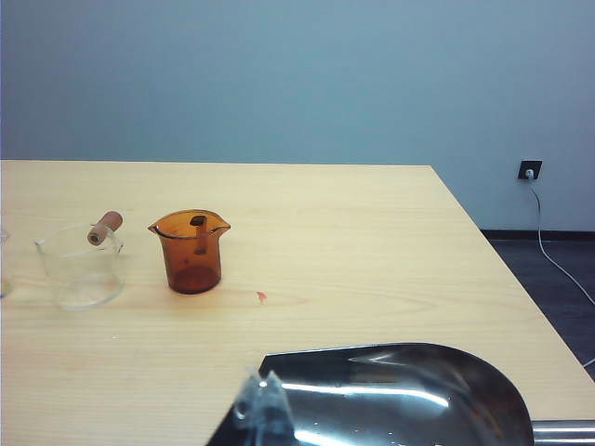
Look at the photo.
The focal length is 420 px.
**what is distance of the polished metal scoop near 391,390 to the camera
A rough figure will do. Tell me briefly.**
27 cm.

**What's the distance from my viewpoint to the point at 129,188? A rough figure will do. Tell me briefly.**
Depth: 62 cm.

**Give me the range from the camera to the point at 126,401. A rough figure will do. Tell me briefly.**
Maybe 29 cm.

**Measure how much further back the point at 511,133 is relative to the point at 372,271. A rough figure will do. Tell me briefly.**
Just about 142 cm.

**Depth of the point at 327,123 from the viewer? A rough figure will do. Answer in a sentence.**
Its depth is about 176 cm.

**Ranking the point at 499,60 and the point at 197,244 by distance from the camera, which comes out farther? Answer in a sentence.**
The point at 499,60 is further.

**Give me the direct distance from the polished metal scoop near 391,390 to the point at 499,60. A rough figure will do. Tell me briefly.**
177 cm or so.

